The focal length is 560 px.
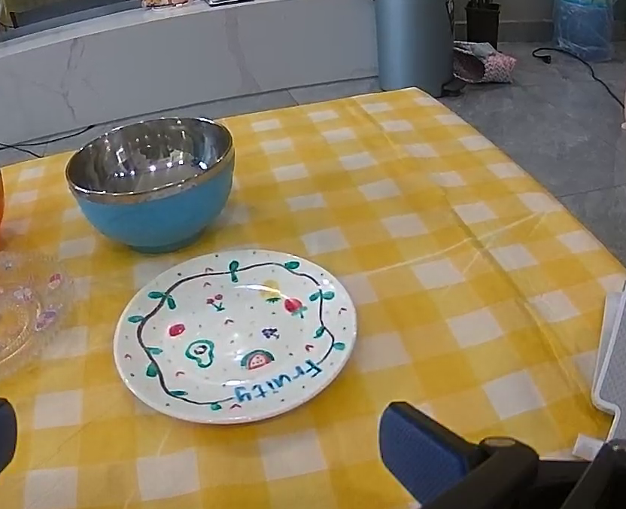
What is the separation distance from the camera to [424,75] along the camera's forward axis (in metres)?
1.665

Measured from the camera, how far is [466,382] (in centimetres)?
31.0

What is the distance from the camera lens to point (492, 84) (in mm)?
1794

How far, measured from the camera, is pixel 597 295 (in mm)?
361

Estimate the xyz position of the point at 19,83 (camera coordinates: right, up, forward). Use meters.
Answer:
(-0.890, 0.547, 1.526)

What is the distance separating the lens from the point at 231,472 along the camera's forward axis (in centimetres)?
26.9

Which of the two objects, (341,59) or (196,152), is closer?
(196,152)

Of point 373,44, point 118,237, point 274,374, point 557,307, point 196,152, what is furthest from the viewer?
point 373,44

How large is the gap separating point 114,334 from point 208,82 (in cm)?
150.3

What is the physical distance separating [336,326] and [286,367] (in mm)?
40

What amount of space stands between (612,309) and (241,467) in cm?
25.8

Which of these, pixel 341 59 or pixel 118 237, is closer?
pixel 118 237

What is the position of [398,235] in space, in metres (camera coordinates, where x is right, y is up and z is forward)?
(0.065, 0.015, 0.426)

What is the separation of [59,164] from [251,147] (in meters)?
0.212

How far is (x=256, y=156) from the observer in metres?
0.541

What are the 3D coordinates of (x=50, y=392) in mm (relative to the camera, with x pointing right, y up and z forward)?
(-158, -85, 310)

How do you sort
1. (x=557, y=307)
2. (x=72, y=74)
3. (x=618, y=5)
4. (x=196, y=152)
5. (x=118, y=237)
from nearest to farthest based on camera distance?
(x=557, y=307)
(x=118, y=237)
(x=196, y=152)
(x=72, y=74)
(x=618, y=5)

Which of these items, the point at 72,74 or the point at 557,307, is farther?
the point at 72,74

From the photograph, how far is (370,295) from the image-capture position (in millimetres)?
374

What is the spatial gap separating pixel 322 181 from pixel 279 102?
4.251 ft

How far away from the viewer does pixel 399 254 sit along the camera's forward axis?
40.8 centimetres

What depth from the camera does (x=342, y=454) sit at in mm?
277

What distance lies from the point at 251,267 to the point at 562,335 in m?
0.215
